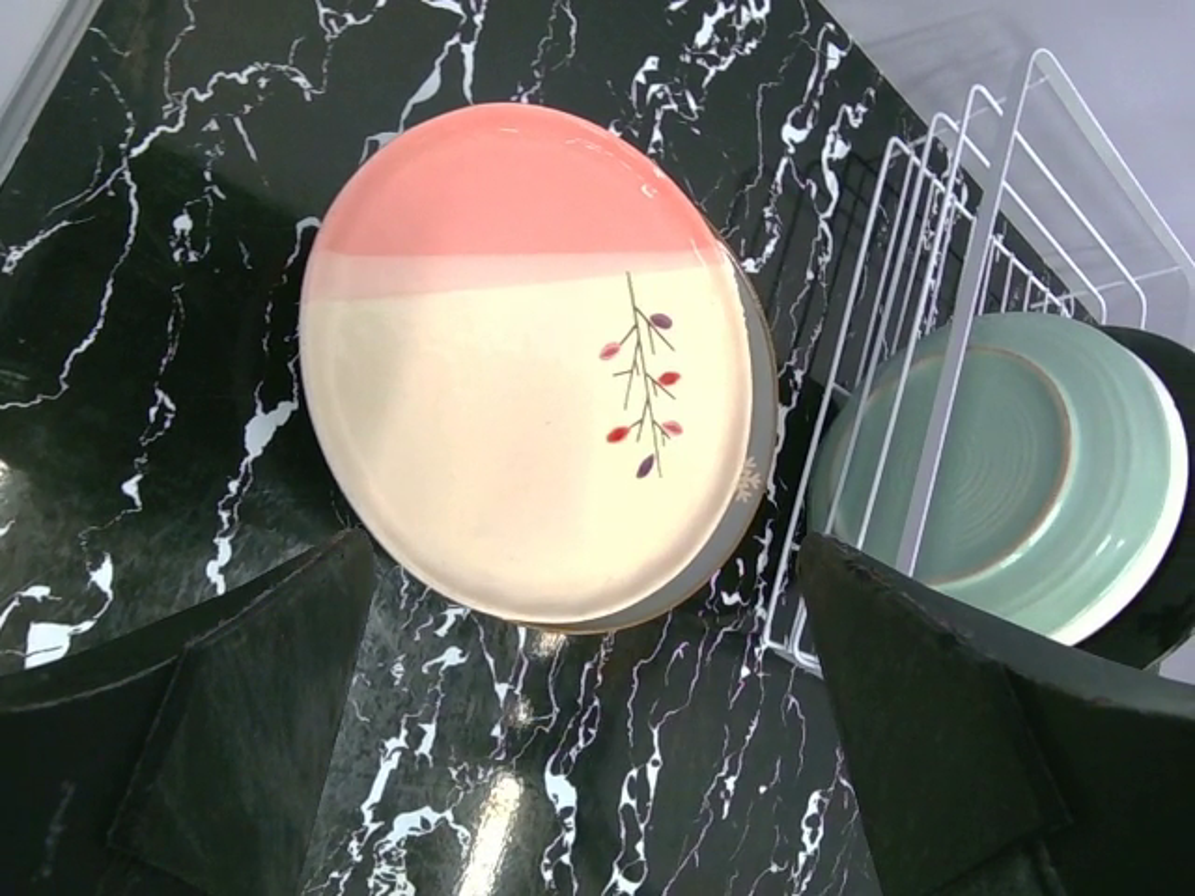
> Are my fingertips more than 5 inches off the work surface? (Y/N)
Y.
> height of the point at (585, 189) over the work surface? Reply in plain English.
It's 2.7 inches up.
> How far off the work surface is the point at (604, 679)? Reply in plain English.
It's 0.0 inches up.
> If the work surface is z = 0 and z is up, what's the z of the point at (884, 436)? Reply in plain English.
Its height is 3.0 inches.
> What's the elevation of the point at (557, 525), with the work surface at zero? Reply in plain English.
Its height is 2.9 inches.
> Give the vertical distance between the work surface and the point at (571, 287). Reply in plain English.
It's 2.7 inches up.
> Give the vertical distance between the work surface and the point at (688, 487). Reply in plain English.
It's 2.8 inches up.
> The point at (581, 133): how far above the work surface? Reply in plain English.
Its height is 2.7 inches.
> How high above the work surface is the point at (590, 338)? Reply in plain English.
Its height is 2.7 inches.
